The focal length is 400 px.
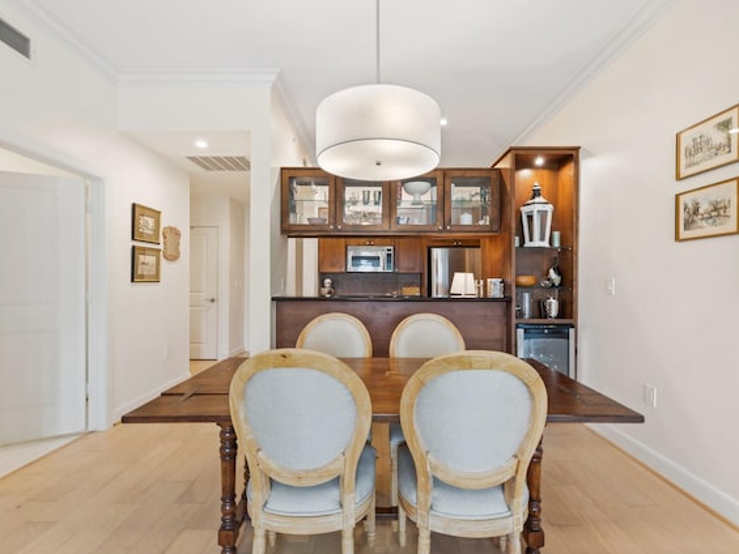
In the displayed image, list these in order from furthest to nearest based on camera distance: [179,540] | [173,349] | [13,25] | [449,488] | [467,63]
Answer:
[173,349] > [467,63] > [13,25] > [179,540] > [449,488]

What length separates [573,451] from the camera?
2.68 metres

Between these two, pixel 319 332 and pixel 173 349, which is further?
pixel 173 349

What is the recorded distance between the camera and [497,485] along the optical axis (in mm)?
1350

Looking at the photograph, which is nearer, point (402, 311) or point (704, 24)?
point (704, 24)

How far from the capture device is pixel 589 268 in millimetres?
3131

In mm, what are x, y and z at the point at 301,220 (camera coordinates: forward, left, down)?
(3501, 588, -495)

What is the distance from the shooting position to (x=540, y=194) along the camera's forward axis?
3357 millimetres

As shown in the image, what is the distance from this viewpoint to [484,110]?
3.83 m

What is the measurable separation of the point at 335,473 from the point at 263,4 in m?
2.57

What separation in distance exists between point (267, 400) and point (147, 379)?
302 cm

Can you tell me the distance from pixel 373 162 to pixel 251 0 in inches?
50.9

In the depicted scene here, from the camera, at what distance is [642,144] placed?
253cm

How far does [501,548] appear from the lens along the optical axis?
1.70 metres

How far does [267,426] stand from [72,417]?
2.62 metres

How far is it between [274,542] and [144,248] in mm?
2840

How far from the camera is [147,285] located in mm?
3723

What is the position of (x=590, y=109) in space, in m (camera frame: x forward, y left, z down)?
(3.14, -1.75, -1.33)

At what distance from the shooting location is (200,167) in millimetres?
4335

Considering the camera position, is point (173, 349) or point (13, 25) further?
point (173, 349)

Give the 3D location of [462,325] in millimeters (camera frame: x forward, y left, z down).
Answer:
(3237, -755, 398)

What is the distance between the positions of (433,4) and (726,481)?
9.77 feet

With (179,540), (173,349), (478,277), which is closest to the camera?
(179,540)
